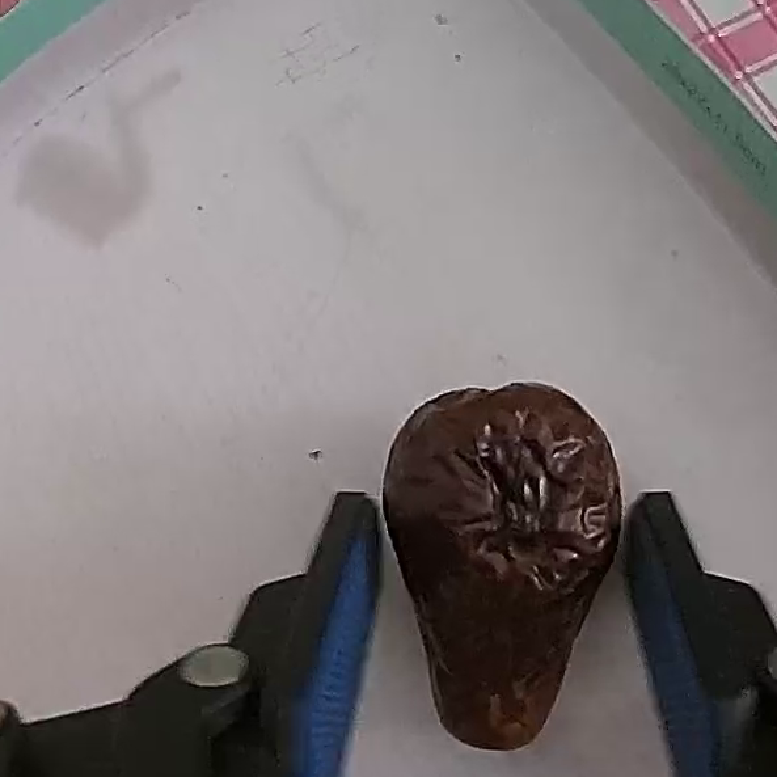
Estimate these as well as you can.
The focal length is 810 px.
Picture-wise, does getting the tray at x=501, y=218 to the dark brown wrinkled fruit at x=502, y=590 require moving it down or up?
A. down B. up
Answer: A
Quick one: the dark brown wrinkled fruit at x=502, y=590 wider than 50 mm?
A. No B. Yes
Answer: A
